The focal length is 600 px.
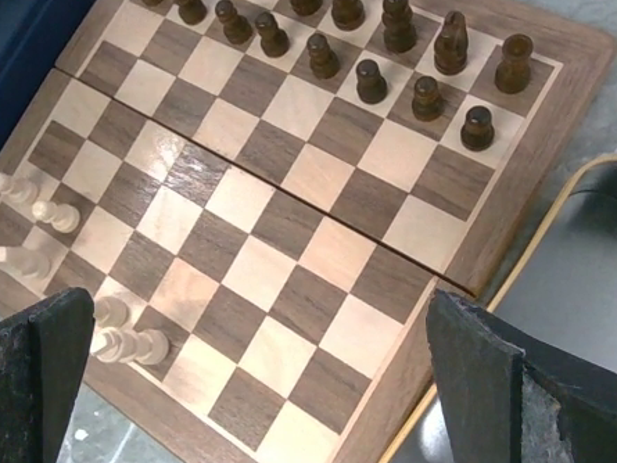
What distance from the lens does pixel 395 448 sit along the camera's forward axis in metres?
0.25

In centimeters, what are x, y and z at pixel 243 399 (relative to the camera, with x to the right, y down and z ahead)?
(-3.3, 8.4, 29.7)

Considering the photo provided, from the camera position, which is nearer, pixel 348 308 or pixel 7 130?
pixel 348 308

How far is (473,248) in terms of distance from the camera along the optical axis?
287 mm

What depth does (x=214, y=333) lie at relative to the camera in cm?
30.8

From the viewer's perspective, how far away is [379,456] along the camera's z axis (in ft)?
0.91

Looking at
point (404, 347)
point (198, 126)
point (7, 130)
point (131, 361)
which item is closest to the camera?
point (404, 347)

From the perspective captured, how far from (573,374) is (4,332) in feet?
0.32

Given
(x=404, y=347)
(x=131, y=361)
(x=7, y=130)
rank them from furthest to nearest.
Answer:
(x=7, y=130), (x=131, y=361), (x=404, y=347)

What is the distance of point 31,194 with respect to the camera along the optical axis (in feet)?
1.14

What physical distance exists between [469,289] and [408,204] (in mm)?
50

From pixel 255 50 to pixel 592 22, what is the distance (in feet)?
0.60

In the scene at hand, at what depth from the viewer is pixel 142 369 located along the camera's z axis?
1.029 ft

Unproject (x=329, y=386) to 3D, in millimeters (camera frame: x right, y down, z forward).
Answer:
(10, 74, 289)

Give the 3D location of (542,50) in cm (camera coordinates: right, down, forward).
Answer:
(11.6, -9.0, 30.3)

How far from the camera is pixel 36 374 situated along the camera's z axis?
0.377 feet

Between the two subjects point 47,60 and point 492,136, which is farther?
point 47,60

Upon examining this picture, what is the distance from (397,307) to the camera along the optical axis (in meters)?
0.29

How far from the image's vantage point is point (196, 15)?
350 mm

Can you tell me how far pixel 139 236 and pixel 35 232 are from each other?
0.07 meters

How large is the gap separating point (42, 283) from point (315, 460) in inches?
7.26

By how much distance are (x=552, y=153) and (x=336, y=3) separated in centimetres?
13.3

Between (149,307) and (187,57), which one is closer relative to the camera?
(149,307)
